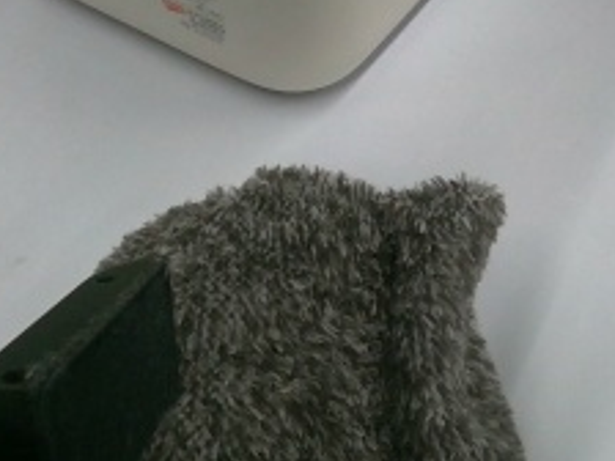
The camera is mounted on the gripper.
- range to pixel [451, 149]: 0.219 m
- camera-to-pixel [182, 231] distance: 0.167 m
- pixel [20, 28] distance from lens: 0.270 m
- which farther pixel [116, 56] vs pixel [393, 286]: Pixel [116, 56]
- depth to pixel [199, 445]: 0.127 m
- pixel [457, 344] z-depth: 0.141 m
